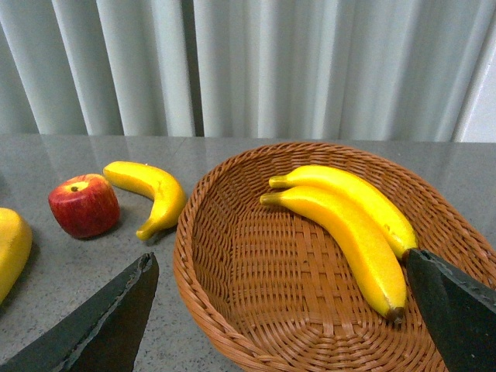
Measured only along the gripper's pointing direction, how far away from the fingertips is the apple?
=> 201 mm.
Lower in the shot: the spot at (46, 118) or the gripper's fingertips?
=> The gripper's fingertips.
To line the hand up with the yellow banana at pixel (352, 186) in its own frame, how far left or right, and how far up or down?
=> Right 113 mm, down 108 mm.
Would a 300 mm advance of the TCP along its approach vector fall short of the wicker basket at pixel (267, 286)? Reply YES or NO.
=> NO.
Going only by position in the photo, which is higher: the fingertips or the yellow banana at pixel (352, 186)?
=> The yellow banana at pixel (352, 186).
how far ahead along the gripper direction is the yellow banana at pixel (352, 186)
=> 239 mm.
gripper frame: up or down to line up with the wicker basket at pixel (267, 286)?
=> Down.
